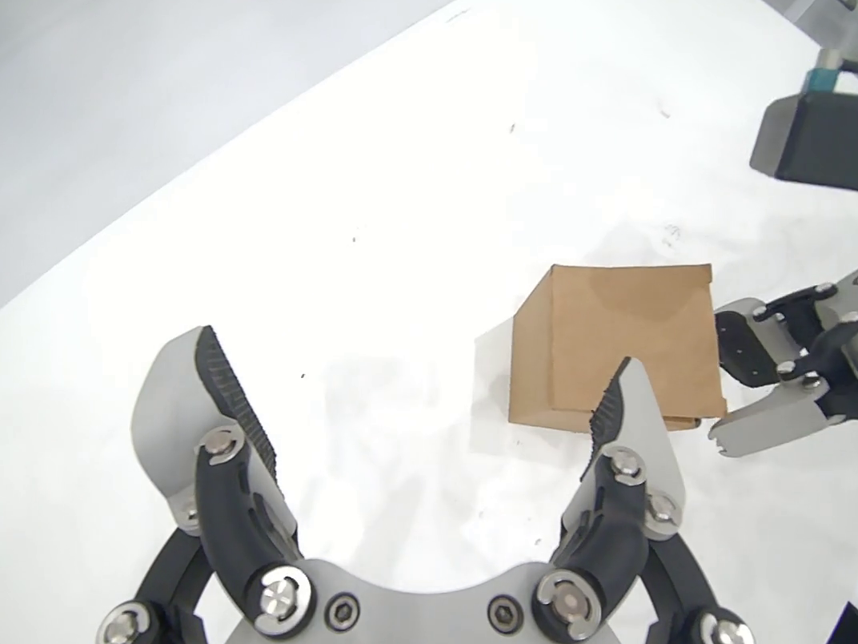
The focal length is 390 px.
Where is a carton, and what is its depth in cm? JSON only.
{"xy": [611, 347], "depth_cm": 20.0}
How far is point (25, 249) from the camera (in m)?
0.993
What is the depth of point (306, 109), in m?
0.323
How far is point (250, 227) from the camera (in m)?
0.288
